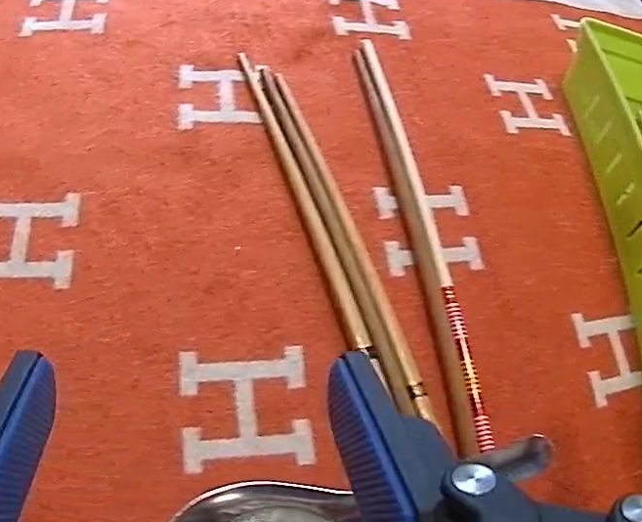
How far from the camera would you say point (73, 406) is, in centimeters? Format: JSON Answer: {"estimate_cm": 19.4}
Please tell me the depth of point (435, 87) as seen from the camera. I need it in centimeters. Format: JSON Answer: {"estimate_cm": 31.5}
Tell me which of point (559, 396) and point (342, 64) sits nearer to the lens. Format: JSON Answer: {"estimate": "point (559, 396)"}
